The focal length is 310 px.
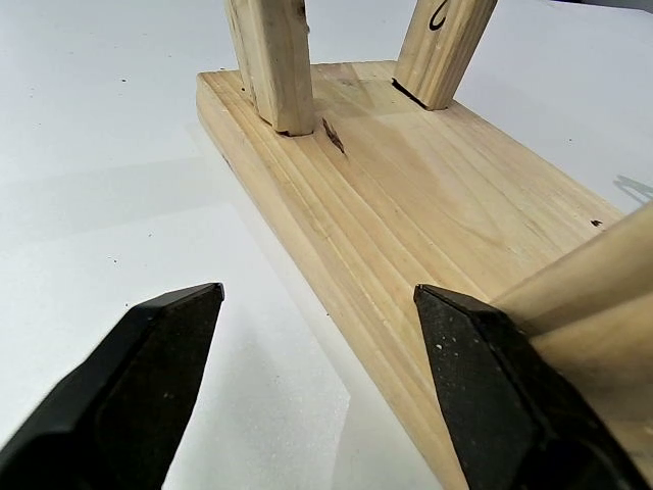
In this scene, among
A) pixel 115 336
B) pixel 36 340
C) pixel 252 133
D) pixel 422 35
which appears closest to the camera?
pixel 115 336

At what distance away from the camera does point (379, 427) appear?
112 millimetres

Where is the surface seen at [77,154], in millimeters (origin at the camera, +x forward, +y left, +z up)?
(165, 133, 60)

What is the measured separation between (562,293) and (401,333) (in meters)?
0.045

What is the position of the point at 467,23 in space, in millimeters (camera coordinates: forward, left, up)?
(182, -83, 144)

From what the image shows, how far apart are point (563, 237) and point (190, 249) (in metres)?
0.175

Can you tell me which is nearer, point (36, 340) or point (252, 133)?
point (36, 340)

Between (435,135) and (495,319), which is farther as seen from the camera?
(435,135)

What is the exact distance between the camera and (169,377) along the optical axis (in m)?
0.069

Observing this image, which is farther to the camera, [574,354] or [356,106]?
[356,106]

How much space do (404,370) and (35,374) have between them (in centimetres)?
12.3

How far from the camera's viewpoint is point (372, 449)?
4.23 inches

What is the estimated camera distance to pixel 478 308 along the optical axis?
0.073m

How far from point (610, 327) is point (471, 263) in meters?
0.061

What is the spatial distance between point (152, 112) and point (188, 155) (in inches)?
1.78

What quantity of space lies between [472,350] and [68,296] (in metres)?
0.143

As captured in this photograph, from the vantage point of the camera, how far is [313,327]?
5.23 inches

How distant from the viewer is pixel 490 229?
0.458 feet

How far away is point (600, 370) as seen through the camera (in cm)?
6.1

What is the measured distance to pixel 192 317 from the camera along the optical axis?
0.268ft

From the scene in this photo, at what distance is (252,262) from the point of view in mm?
148

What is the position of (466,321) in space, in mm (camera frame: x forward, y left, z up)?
(70, -32, -12)

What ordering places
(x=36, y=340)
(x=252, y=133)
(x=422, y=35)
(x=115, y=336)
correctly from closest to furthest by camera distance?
(x=115, y=336) < (x=36, y=340) < (x=252, y=133) < (x=422, y=35)
